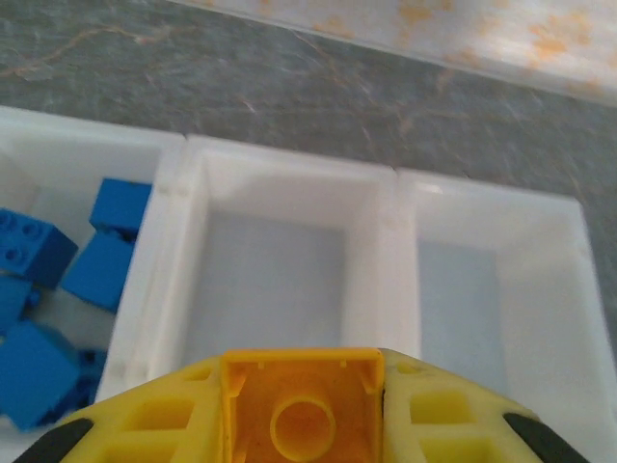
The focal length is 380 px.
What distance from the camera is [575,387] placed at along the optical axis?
0.209 meters

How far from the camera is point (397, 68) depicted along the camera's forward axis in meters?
0.364

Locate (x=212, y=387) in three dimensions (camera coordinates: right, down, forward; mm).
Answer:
(-18, 30, 73)

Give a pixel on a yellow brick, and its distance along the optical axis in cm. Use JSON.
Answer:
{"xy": [302, 390], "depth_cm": 8.8}

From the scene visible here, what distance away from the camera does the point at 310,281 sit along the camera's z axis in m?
0.267

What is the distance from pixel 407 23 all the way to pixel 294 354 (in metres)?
0.383

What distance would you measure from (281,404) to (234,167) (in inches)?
6.11

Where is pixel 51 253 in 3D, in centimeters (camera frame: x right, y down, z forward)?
(-15.0, 1.2, 22.3)

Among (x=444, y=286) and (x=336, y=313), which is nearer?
(x=336, y=313)

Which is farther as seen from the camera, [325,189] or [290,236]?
[290,236]

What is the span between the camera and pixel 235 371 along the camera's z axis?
3.38 inches

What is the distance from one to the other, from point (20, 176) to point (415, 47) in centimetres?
35.9

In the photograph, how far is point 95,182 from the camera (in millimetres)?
246

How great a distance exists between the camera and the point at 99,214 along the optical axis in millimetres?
230

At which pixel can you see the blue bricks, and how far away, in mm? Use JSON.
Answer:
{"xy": [29, 252], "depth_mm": 209}

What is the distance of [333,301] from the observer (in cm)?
26.4

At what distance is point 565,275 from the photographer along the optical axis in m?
0.226

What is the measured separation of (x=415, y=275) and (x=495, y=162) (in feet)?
0.658

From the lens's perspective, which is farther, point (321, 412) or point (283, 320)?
point (283, 320)
